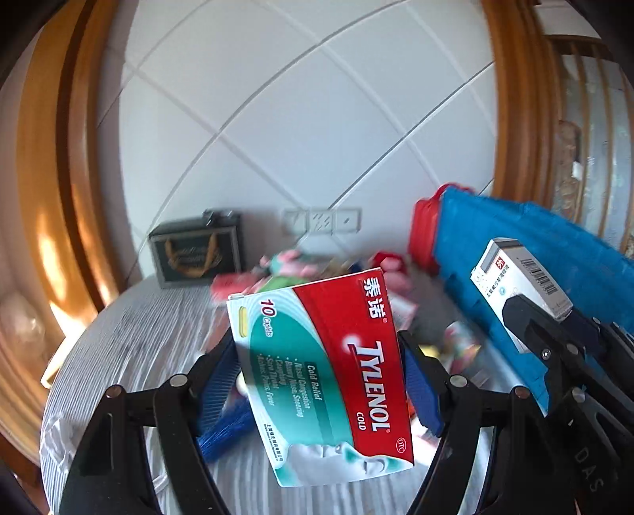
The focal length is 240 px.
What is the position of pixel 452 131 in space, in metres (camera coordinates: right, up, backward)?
(0.519, 0.516, -0.721)

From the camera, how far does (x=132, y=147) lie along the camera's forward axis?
52.4cm

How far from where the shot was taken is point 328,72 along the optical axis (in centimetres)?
56.9

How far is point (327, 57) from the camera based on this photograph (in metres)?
0.543

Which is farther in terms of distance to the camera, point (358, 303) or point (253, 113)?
point (253, 113)

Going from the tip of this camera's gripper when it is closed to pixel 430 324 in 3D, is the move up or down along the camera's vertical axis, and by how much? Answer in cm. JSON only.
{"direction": "down", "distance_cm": 10.3}

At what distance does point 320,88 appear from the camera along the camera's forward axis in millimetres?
591

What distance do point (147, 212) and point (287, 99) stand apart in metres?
0.553

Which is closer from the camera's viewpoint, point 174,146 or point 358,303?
point 358,303

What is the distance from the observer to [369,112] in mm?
652

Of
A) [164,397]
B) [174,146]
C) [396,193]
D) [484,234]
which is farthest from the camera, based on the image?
[396,193]

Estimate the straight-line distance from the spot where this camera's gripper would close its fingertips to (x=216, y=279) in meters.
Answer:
0.543

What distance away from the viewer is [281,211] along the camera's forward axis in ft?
2.428

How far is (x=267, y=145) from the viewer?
2.105 ft

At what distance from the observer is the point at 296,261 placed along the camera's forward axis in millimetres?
531

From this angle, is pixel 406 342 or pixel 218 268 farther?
pixel 218 268

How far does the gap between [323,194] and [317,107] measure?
0.914 ft

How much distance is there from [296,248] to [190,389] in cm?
74.4

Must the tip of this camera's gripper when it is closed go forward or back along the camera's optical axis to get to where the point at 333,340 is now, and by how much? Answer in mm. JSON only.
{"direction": "back", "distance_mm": 31}

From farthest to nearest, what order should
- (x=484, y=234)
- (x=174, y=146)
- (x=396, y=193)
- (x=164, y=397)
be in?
(x=396, y=193) > (x=174, y=146) > (x=484, y=234) > (x=164, y=397)

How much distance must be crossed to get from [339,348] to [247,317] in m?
0.043

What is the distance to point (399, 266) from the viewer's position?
0.606m

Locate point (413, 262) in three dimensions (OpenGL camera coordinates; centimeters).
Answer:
(32.5, 1.5, -77.7)

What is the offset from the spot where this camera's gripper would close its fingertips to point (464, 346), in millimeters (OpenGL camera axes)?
(268, -110, -233)

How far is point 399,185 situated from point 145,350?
89.4 cm

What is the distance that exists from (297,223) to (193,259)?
341 millimetres

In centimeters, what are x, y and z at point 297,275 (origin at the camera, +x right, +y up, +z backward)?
(-3.7, -1.8, -48.6)
